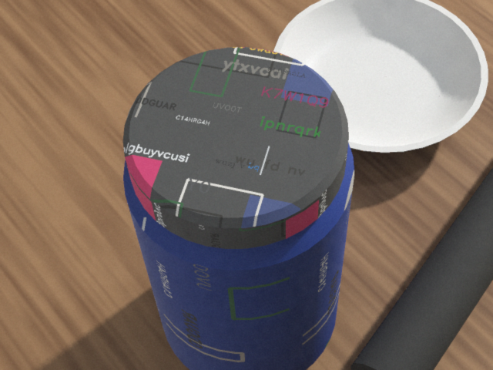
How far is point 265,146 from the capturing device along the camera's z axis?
230 millimetres

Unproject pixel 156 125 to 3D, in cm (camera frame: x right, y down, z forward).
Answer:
(-2.5, -1.7, 23.6)

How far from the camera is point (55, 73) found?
40.8cm

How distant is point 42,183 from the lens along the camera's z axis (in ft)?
1.225

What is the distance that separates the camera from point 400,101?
0.386m

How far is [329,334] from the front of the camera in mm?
314

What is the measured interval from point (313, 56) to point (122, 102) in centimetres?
9.3

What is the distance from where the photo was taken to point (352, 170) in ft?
0.815

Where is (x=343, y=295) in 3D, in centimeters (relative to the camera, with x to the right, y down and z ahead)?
(3.9, 4.4, 33.8)

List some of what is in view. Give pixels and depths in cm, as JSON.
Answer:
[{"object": "bowl", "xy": [392, 68], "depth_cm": 39.8}]

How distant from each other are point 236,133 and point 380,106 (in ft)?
0.546

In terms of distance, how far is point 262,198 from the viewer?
0.221 metres

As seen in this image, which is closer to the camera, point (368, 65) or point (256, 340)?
point (256, 340)

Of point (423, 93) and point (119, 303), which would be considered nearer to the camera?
point (119, 303)

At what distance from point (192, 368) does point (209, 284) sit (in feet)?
0.268

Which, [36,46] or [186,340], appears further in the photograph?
[36,46]

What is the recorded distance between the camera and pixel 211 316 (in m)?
0.261

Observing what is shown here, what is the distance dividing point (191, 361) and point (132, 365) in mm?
30
